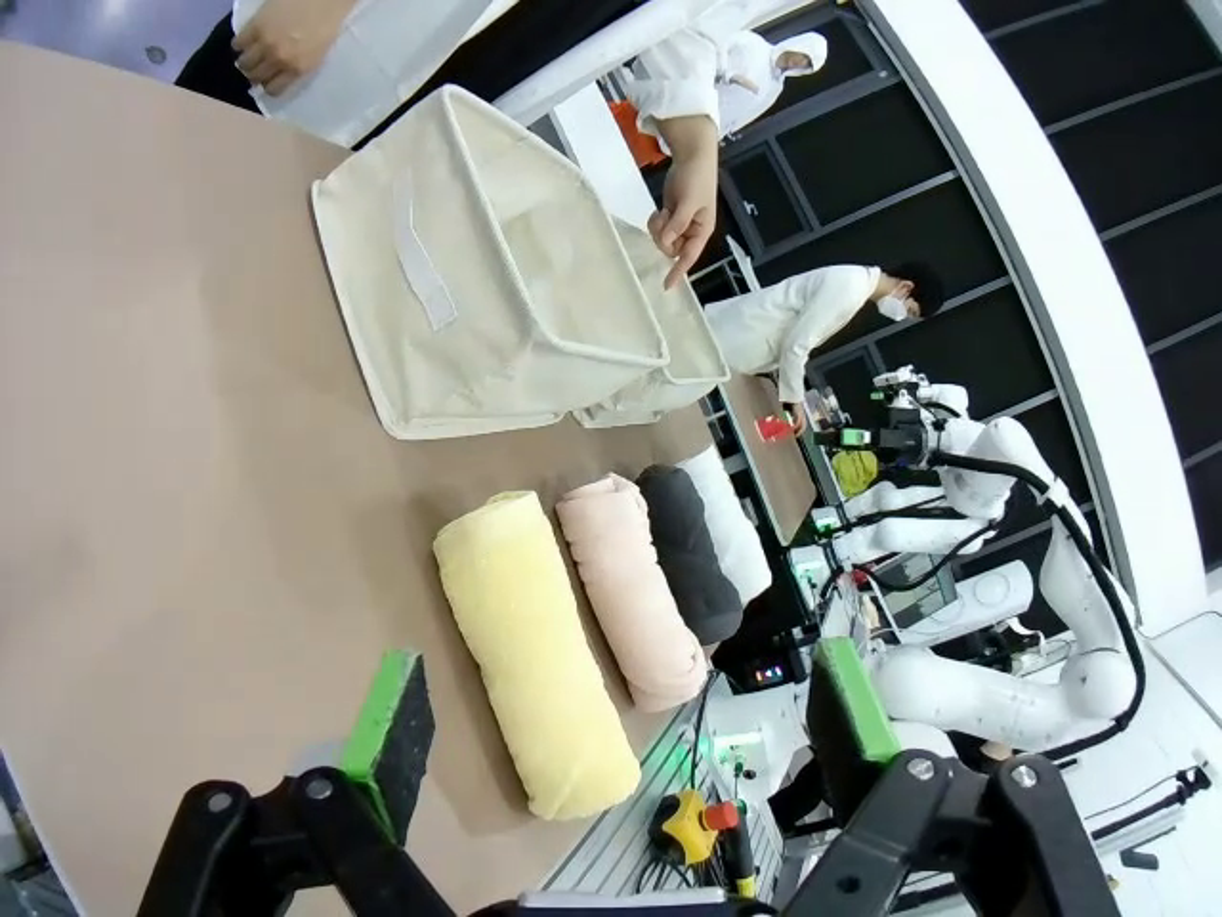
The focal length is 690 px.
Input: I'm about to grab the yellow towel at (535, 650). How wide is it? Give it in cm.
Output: 7.4 centimeters
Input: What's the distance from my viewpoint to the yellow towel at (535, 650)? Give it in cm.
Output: 42.4 centimeters
